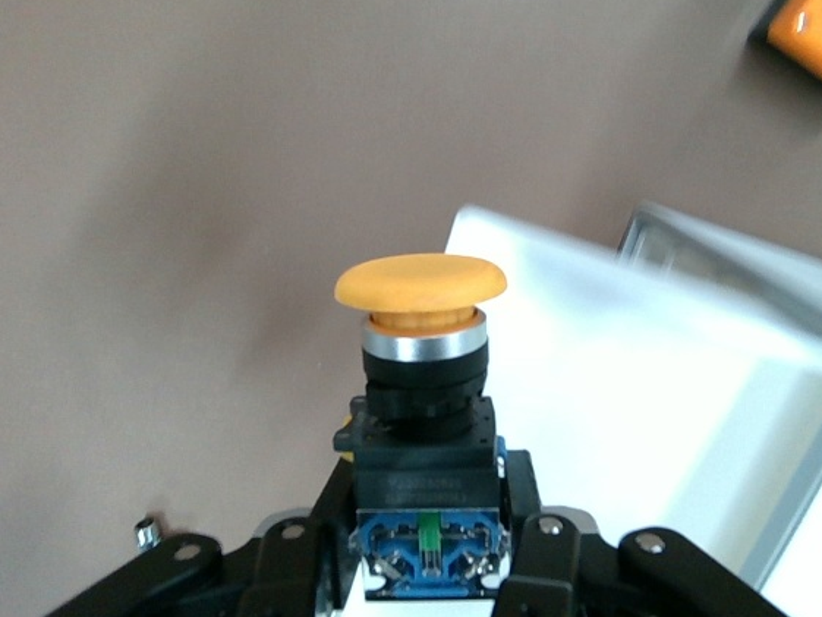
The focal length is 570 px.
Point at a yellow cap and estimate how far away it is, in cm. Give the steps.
Location: (415, 293)
Edges: (336, 294), (497, 294)
Size in the image = 497 - 336 = 161 px
Real size: about 3.7 cm
Depth = focal length * real size / size in the image = 570 * 3.7 / 161 = 13.1 cm
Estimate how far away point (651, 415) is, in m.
0.245
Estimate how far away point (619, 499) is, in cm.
25.6
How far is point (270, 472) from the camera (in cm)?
53.6
